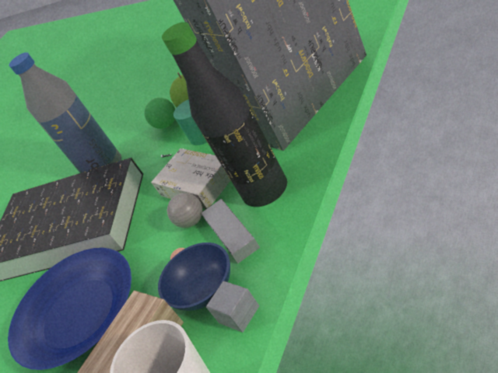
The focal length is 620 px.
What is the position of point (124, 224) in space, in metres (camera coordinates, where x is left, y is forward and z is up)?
(0.162, 0.796, -0.049)

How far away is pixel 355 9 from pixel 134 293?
0.570m

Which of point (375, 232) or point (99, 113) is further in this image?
point (375, 232)

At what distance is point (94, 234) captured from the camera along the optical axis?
0.766m

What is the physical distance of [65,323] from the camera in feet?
2.362

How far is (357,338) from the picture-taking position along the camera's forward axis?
1.277 meters

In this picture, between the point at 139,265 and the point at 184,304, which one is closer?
the point at 184,304

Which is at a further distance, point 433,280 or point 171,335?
point 433,280

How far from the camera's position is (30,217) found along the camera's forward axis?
33.54 inches

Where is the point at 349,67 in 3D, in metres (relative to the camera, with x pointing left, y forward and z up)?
(-0.137, 0.835, 0.161)

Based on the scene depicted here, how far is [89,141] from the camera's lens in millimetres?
873

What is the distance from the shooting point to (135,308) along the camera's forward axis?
62.9 cm

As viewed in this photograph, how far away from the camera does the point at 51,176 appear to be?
3.211 feet

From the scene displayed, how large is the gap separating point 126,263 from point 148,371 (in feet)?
0.627

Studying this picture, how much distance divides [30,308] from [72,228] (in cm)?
11.1

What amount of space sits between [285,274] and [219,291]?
73mm

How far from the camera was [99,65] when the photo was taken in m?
1.199
